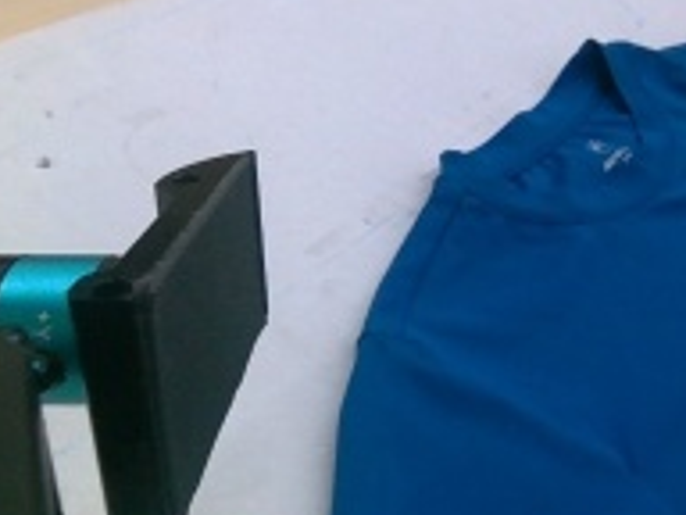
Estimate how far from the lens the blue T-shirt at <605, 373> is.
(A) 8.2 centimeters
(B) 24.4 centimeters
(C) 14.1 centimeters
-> (B)
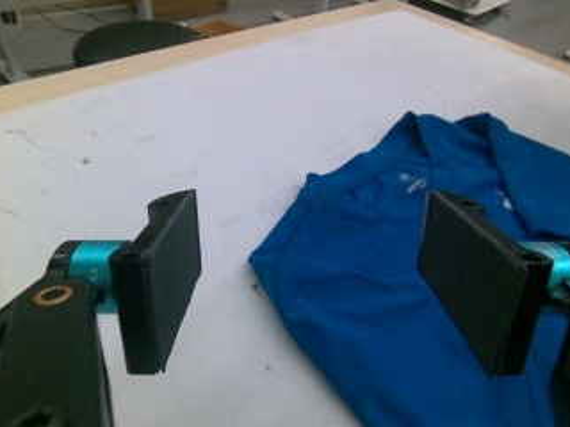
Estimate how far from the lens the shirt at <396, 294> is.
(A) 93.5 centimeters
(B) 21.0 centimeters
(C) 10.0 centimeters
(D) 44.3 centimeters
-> (B)
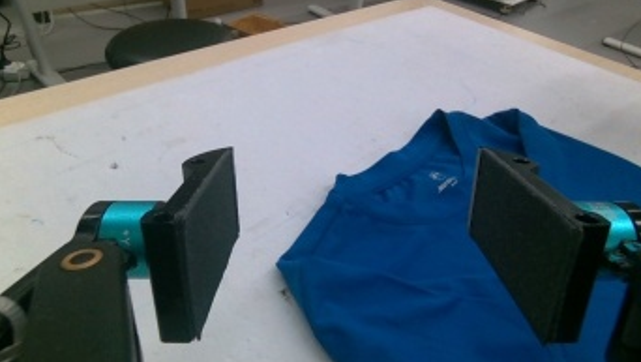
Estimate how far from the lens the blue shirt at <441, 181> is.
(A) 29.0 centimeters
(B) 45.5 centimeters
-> (A)
